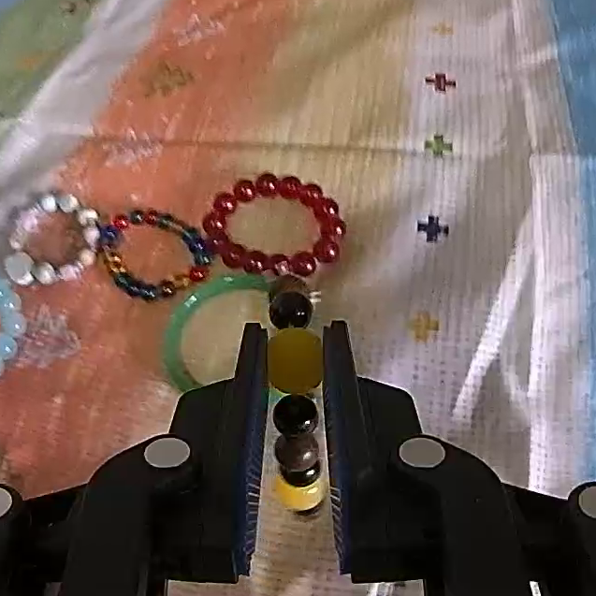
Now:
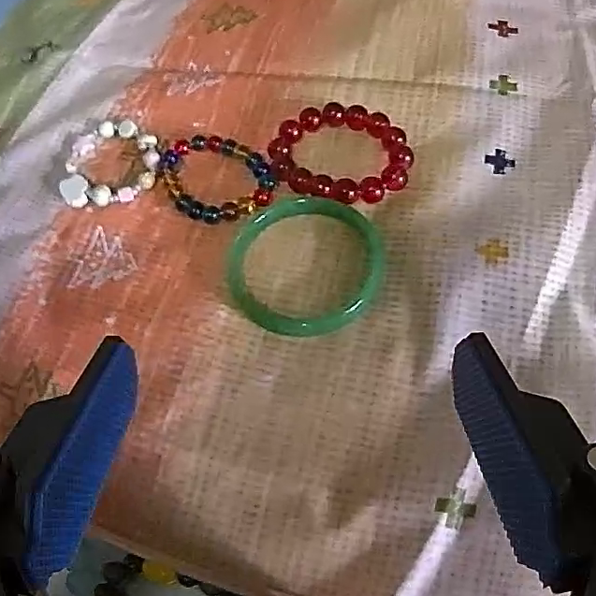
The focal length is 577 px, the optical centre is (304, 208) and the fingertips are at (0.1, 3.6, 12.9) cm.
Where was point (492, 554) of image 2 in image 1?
out of view
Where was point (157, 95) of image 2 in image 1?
[97, 166]
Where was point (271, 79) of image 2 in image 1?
[207, 148]
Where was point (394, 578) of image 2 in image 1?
out of view
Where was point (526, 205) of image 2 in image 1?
[458, 275]
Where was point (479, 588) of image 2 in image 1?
out of view
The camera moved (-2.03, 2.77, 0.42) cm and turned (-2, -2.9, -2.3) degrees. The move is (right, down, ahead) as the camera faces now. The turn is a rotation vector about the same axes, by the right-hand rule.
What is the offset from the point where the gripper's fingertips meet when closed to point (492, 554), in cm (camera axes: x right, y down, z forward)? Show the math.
Match in image 1: out of view, so can't triangulate
Estimated depth ≈ 17.5 cm
Right of the camera ≈ 6.9 cm
Down from the camera ≈ 12.7 cm
From the fingertips = (right, down, depth) - fingertips = (6.9, 12.7, 17.5) - (0.1, 3.6, 12.9) = (6.8, 9.1, 4.6) cm
Between the fingers? no
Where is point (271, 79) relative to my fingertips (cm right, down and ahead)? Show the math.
Match in image 1: (207, 148)
Lens distortion: small
Without the rotation = (207, 148) rotated by (2, 2.9, 2.3) degrees = (239, 125)
Disparity in y = 125 - 79 = 46 px
Pixels from centre = 125 - 208 = -83 px
Depth = (focal length × move down - pixels from centre × move ahead) / disparity = (577 × 2.77 - (-83) × 0.42) / 46 = (1598.29 - (-34.86)) / 46 = 1633.15 / 46 = 35.5 cm
Right of the camera = (x - centre x) × depth / focal length = (271 - 304) × 35.5 / 577 = -2.0 cm
Down from the camera = (y - centre y) × depth / focal length = (79 - 208) × 35.5 / 577 = -7.9 cm
From the fingertips = (right, down, depth) - fingertips = (-2.0, -7.9, 35.5) - (0.1, 3.6, 12.9) = (-2.1, -11.5, 22.6) cm
Between the fingers? no
